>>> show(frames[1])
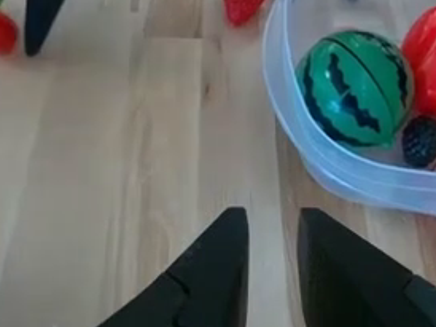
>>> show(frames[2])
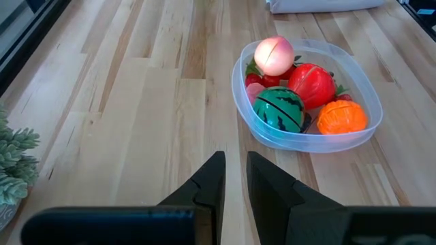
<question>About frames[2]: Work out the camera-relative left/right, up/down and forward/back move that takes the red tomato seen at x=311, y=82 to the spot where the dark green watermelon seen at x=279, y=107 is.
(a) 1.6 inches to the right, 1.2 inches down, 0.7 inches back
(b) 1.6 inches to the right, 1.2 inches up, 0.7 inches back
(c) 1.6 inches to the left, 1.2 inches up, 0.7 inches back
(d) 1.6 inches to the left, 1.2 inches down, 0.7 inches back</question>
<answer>(d)</answer>
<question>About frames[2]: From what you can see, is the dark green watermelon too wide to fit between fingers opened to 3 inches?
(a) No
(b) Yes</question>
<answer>(a)</answer>
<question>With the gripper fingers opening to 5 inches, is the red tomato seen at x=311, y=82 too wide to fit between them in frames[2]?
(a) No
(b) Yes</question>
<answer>(a)</answer>
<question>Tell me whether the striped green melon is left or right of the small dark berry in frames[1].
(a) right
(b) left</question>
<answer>(b)</answer>
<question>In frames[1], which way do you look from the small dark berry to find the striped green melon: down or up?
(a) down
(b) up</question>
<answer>(b)</answer>
